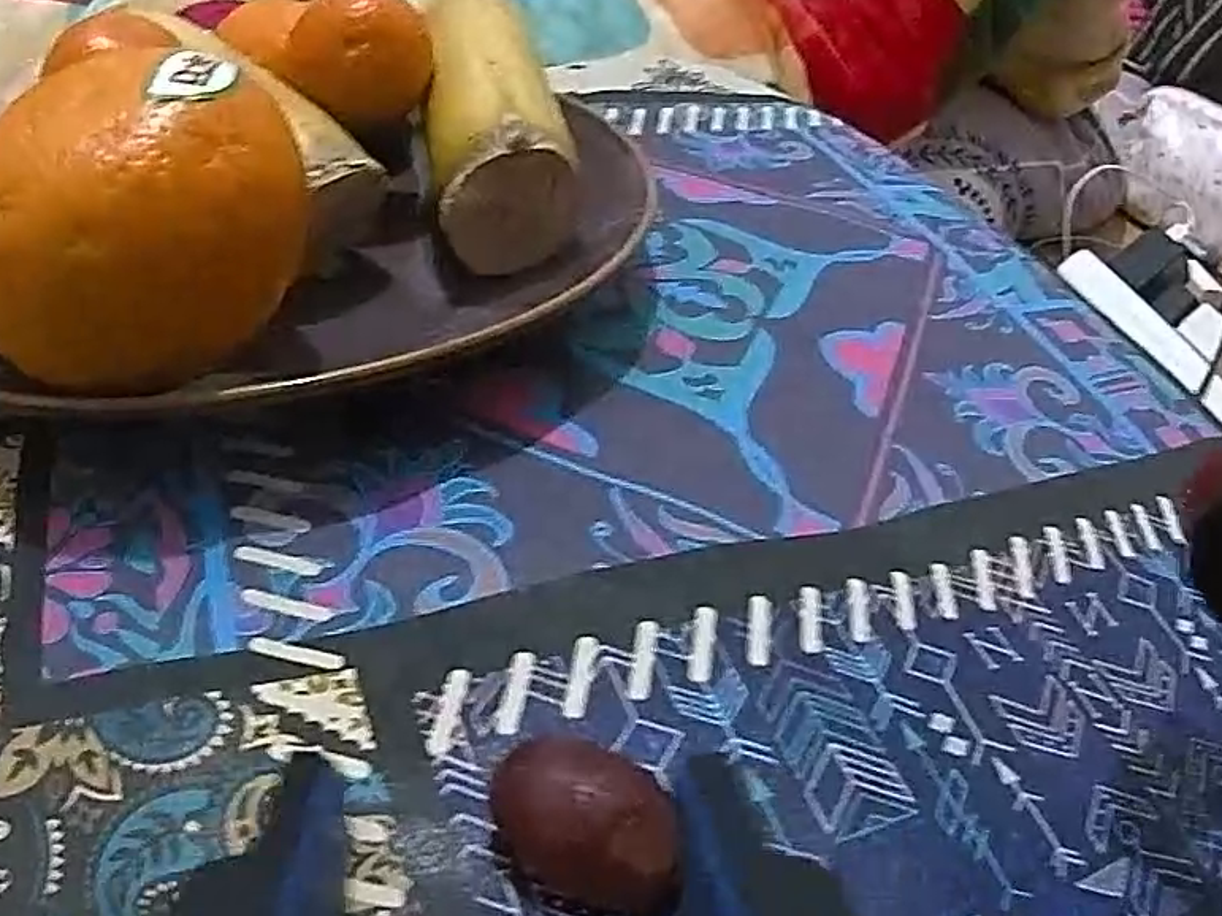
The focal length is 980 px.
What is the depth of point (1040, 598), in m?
0.161
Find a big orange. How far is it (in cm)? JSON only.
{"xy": [126, 224], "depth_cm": 13.5}
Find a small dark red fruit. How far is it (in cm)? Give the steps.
Pixel: (584, 824)
Endpoints: (563, 901), (612, 752)
Size in pixels = sqrt((612 - 563)**2 + (901 - 752)**2) = 157 px
Real size ~ 2.0 cm
Depth = focal length * real size / size in pixels = 980 * 2.0 / 157 = 12.5 cm
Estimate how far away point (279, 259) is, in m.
0.159
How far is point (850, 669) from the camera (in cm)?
14.7
